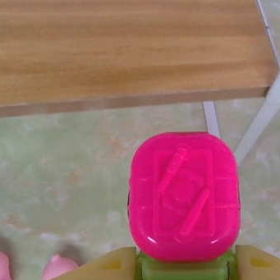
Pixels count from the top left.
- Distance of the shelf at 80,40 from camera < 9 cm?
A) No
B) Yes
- A
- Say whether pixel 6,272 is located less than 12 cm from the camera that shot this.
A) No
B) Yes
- A
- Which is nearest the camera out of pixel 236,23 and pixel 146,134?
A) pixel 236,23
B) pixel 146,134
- A
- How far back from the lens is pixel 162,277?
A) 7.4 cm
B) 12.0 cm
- A
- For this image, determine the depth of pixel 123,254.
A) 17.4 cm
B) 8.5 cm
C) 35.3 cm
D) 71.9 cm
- B
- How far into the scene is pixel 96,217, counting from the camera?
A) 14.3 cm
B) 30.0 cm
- B
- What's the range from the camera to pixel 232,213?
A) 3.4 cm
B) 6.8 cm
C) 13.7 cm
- B
